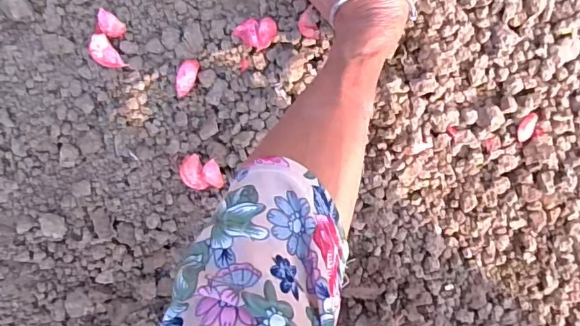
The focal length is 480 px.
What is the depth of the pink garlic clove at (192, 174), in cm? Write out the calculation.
Edge pixels: (189, 154), (200, 190)
Physical size ≈ 3.6 cm
Apparent size = √((200 − 189)² + (190 − 154)²) = 38 px
Distance from the camera = focal length × physical size ÷ apparent size = 480 × 3.6 ÷ 38 = 45.5 cm
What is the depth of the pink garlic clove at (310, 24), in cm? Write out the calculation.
Edge pixels: (308, 6), (316, 39)
Physical size ≈ 3.1 cm
Apparent size = √((316 − 308)² + (39 − 6)²) = 34 px
Distance from the camera = focal length × physical size ÷ apparent size = 480 × 3.1 ÷ 34 = 43.8 cm
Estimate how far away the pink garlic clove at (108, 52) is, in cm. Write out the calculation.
Edge pixels: (93, 33), (119, 68)
Physical size ≈ 4.0 cm
Apparent size = √((119 − 93)² + (68 − 33)²) = 44 px
Distance from the camera = focal length × physical size ÷ apparent size = 480 × 4.0 ÷ 44 = 43.6 cm
